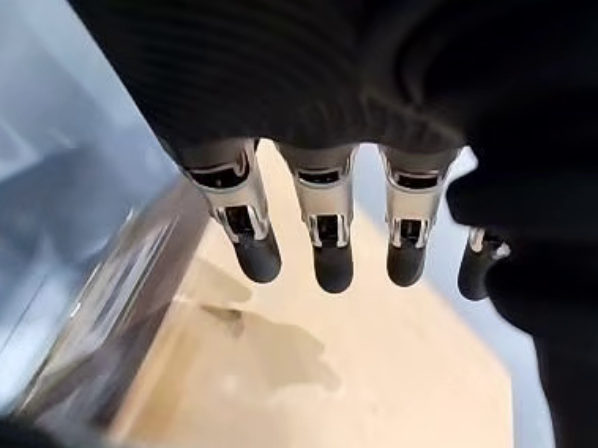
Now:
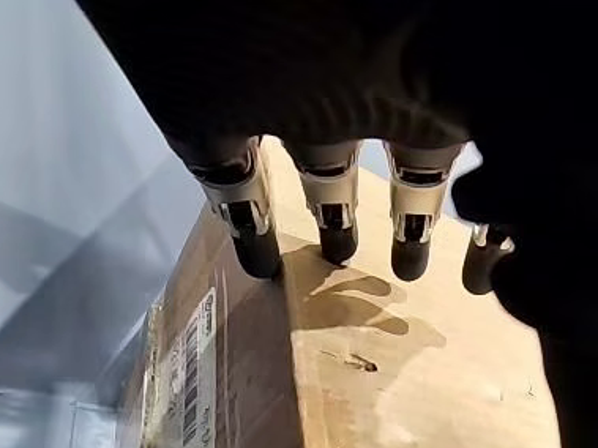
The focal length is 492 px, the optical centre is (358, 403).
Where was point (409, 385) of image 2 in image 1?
[259, 367]
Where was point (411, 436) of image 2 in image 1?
[233, 394]
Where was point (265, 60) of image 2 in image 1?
on the gripper
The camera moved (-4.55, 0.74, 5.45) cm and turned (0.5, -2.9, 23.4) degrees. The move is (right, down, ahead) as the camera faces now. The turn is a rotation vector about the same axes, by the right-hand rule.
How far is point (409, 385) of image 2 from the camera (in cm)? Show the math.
In image 1: (259, 367)
Lens distortion: small
With the camera's turn undone = (259, 367) rotated by (-0.5, 2.9, -23.4) degrees = (279, 408)
Parallax in x = 279 - 409 = -130 px
Pixels from centre = 279 - 358 = -79 px
Depth = (focal length * move right - pixels from centre * move ahead) / parallax = (492 * (-4.55) - (-79) * 5.45) / (-130) = (-2238.6 - (-430.55)) / (-130) = -1808.05 / (-130) = 13.9 cm
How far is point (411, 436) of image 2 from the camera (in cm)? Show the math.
In image 1: (233, 394)
Lens distortion: small
With the camera's turn undone = (233, 394) rotated by (-0.5, 2.9, -23.4) degrees = (266, 443)
Parallax in x = 266 - 411 = -145 px
Pixels from centre = 266 - 358 = -92 px
Depth = (focal length * move right - pixels from centre * move ahead) / parallax = (492 * (-4.55) - (-92) * 5.45) / (-145) = (-2238.6 - (-501.4)) / (-145) = -1737.2 / (-145) = 12.0 cm
